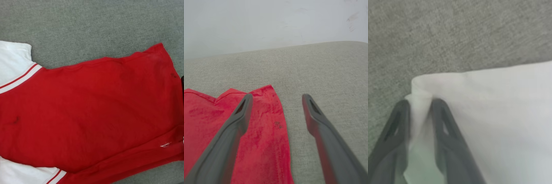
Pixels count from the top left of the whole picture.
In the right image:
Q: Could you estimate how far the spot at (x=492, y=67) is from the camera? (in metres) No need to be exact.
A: That's 0.10 m.
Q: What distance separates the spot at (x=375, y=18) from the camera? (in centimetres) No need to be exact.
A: 9 cm, roughly.
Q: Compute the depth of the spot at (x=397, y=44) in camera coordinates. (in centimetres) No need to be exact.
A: Roughly 9 cm from the viewpoint.
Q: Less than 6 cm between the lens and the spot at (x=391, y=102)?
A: No.
